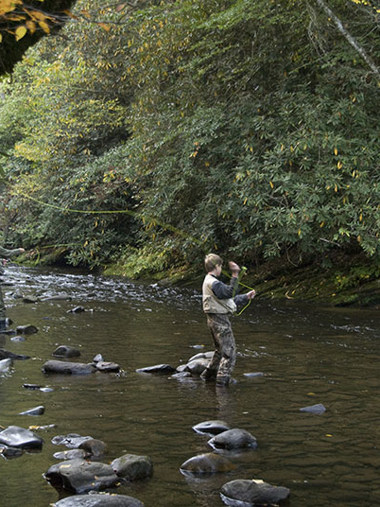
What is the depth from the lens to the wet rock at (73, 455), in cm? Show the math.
Edge pixels: (53, 455), (88, 453)
True span parallel to the image plane ≈ 27.7 cm
Apparent span = √((88 - 53)² + (455 - 453)²) = 35 px
Focal length ≈ 680 px
Depth = focal length × true span / apparent span = 680 × 27.7 / 35 = 538.2 cm
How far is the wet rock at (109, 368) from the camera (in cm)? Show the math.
Edge pixels: (95, 367), (120, 367)
True span parallel to the image plane ≈ 32.9 cm
Apparent span = 120 - 95 = 25 px
Depth = focal length × true span / apparent span = 680 × 32.9 / 25 = 894.9 cm
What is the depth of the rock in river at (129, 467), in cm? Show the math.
Edge pixels: (110, 466), (153, 466)
True span parallel to the image plane ≈ 31.4 cm
Apparent span = 153 - 110 = 43 px
Depth = focal length × true span / apparent span = 680 × 31.4 / 43 = 496.6 cm
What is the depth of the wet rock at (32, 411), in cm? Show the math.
Edge pixels: (19, 414), (45, 407)
True span parallel to the image plane ≈ 26.5 cm
Apparent span = √((45 - 19)² + (414 - 407)²) = 27 px
Depth = focal length × true span / apparent span = 680 × 26.5 / 27 = 667.4 cm
